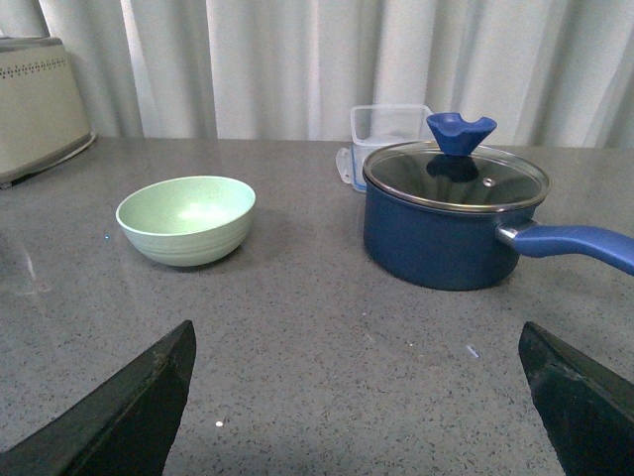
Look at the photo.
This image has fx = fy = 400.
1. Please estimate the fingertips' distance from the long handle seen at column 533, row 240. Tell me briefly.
Around 25.1 cm, I'd say.
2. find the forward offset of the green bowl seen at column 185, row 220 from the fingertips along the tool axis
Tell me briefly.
32.5 cm or so.
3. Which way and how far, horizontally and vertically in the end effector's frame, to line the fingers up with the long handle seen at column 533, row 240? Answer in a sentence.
The gripper should go 15.5 cm right and 7.7 cm down.
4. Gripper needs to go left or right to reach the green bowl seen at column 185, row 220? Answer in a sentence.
Pretty sure it's left.
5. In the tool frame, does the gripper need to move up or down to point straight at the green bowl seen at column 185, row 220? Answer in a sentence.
To aim directly at the green bowl seen at column 185, row 220, the end effector must shift, in its own frame, down.
